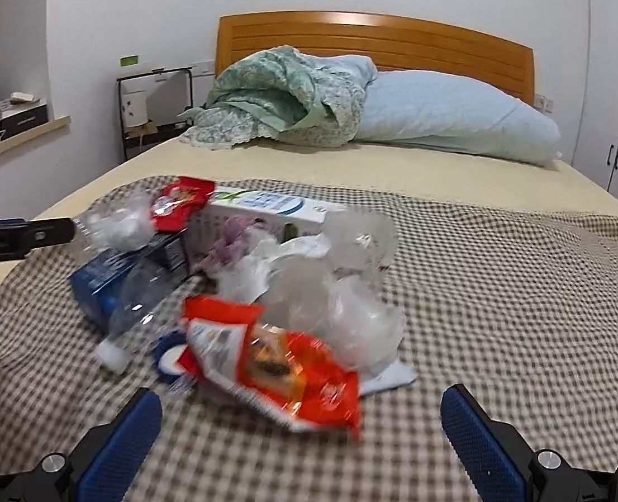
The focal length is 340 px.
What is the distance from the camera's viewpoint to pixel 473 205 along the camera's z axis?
0.646 meters

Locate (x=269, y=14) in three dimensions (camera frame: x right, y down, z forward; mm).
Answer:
(-196, -1236, 1474)

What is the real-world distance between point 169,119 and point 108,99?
37.8 centimetres

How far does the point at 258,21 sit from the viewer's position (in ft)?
4.889

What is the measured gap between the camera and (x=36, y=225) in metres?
0.163

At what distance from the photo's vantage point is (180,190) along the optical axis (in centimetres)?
38.0

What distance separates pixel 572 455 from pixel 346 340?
0.728ft

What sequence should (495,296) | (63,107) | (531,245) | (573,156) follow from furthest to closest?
(573,156), (63,107), (531,245), (495,296)

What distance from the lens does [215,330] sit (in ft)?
0.674

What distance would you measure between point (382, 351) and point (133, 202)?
0.277m

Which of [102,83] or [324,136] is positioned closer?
[324,136]

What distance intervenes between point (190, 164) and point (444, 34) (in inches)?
58.18

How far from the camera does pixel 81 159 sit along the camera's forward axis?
1.360m

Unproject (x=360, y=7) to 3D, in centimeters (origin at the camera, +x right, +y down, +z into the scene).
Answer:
(26.8, -129.0, 146.5)

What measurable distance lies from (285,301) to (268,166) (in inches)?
23.89

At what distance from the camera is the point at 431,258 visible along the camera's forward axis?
17.76 inches

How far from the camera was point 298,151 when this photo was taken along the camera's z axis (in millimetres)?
966

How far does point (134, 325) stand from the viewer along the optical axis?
306 millimetres

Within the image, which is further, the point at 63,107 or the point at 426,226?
the point at 63,107

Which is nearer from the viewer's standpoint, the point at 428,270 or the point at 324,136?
the point at 428,270

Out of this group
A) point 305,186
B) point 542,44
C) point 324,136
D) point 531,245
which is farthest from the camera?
point 542,44

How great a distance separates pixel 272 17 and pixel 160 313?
1.727 metres

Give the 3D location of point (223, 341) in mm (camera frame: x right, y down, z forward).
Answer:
(-52, 55, 200)
